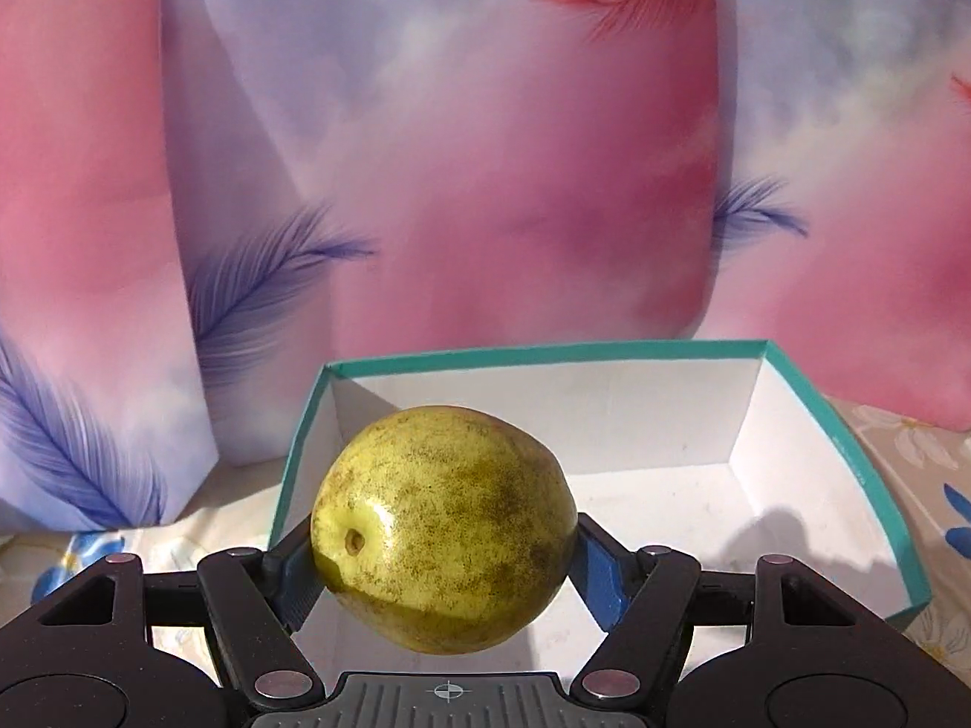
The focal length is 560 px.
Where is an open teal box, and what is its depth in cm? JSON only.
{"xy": [880, 496], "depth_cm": 20.7}
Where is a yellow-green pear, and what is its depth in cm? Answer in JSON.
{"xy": [443, 527], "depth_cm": 10.5}
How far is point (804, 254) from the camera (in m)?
0.383
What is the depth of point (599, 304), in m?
0.414
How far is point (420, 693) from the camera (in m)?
0.060
